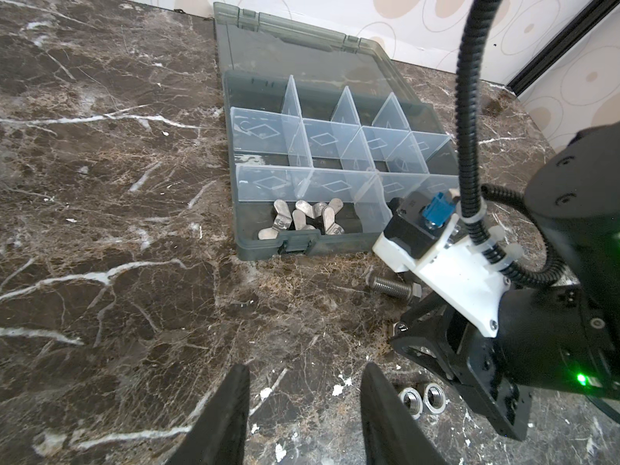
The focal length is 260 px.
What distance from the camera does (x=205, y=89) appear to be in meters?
0.328

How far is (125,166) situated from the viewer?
252mm

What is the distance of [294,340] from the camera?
0.236 m

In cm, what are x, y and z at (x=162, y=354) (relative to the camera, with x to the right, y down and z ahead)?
(-11.4, 8.9, 20.0)

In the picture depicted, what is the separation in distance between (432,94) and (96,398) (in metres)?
0.622

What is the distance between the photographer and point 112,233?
0.735ft

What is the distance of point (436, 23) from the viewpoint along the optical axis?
0.522 m

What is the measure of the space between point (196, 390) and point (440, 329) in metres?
0.186

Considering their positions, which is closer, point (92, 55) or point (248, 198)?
point (248, 198)

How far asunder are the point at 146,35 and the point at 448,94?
0.530m

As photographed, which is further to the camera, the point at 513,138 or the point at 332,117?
the point at 513,138

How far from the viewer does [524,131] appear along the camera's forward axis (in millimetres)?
568

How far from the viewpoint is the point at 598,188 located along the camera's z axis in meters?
0.102

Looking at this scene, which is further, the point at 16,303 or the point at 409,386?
the point at 409,386

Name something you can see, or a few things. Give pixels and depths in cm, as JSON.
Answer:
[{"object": "containers", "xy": [333, 247], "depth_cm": 25.4}, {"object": "screw", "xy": [392, 286], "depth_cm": 27.6}]

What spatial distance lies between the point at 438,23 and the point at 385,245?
1.822 feet

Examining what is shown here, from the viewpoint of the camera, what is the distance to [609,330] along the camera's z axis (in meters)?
0.131

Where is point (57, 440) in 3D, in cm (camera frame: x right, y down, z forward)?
(-16.2, 12.4, 16.3)
